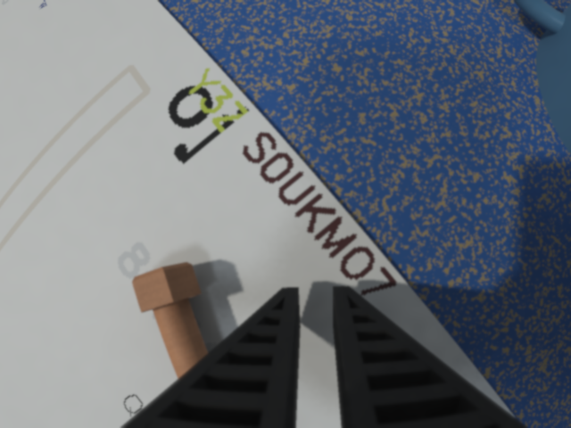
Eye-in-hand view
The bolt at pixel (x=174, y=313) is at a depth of 94 millimeters.
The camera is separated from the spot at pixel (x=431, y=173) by 110 millimeters.
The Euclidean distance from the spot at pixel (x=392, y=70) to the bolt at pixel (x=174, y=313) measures 109 millimeters.
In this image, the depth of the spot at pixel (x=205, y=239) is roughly 111 millimeters.
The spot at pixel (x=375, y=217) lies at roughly 110 millimeters from the camera.
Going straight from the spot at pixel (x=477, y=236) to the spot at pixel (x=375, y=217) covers 37 millimeters.
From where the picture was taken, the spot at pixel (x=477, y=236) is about 106 millimeters away.
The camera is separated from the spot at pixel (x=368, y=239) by 107 millimeters.
